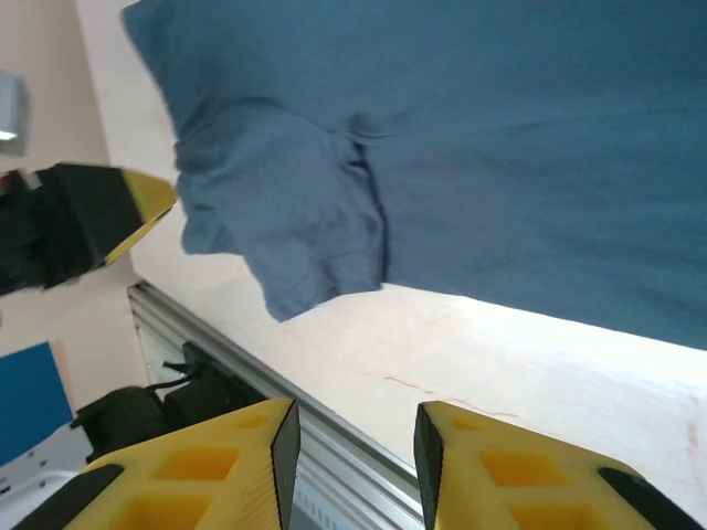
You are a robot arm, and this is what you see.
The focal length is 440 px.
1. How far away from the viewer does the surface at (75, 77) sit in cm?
59.0 cm
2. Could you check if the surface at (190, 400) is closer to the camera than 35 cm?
no
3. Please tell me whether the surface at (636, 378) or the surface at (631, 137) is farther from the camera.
the surface at (636, 378)
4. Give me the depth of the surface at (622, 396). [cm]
19.1 cm
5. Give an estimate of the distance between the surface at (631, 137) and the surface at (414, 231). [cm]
11.3 cm
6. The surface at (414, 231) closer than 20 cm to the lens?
no
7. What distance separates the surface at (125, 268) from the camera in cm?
70.4 cm
